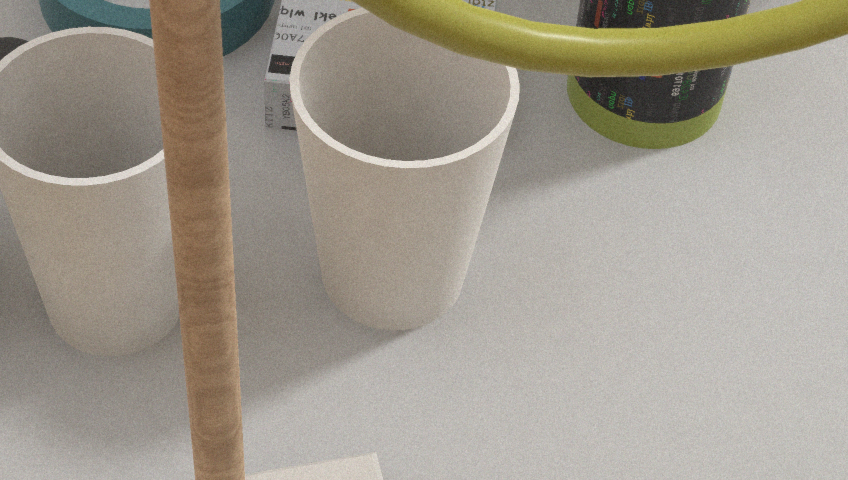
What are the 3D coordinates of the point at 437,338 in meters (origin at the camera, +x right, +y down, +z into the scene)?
(0.005, 0.036, 0.620)

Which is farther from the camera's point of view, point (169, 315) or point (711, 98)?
point (711, 98)

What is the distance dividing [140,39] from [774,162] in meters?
0.264

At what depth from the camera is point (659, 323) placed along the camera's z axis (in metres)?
0.629

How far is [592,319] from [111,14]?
227 millimetres

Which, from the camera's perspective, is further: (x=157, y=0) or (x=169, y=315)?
(x=169, y=315)

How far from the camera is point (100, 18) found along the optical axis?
0.680 meters

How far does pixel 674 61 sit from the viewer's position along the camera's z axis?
0.393 metres

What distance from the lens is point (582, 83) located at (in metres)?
0.680

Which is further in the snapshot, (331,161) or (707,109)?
(707,109)

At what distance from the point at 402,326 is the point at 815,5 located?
0.258m

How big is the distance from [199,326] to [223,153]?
6.0 centimetres

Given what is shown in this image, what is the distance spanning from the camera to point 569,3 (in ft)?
2.412

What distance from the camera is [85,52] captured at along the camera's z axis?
567 millimetres

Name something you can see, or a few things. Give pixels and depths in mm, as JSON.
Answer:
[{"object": "cup", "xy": [92, 223], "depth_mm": 538}]

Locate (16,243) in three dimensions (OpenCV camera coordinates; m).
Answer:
(-0.151, 0.001, 0.637)

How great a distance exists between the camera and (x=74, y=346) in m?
0.608

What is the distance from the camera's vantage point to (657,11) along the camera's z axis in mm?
628
